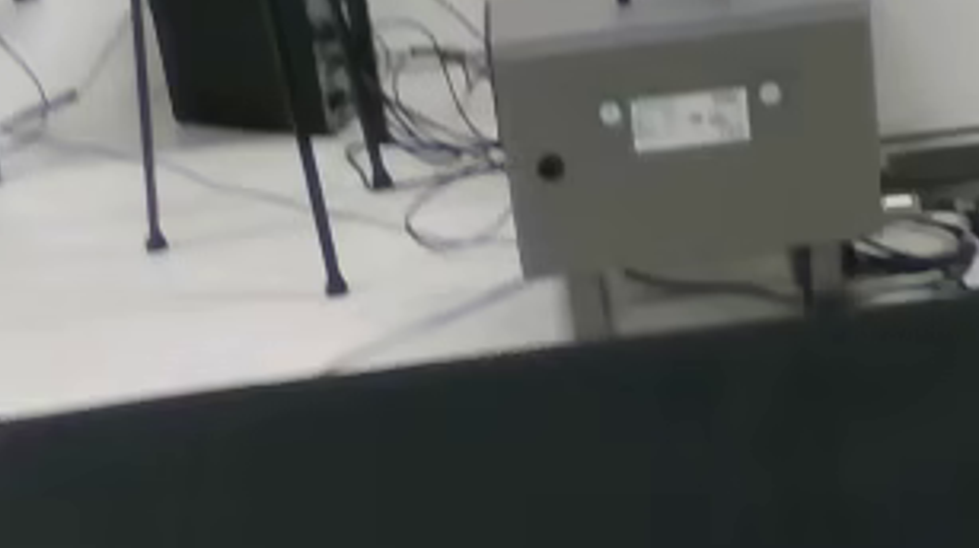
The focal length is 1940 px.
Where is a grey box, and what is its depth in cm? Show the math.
Pixel: (690, 116)
Edges: (501, 130), (872, 93)
Apparent size = √((872 − 501)² + (130 − 93)²) = 373 px
Actual size ≈ 44.4 cm
Depth = focal length × actual size ÷ apparent size = 1940 × 44.4 ÷ 373 = 230.9 cm
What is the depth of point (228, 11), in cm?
313.8
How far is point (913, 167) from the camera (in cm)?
268.0
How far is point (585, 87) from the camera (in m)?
2.278
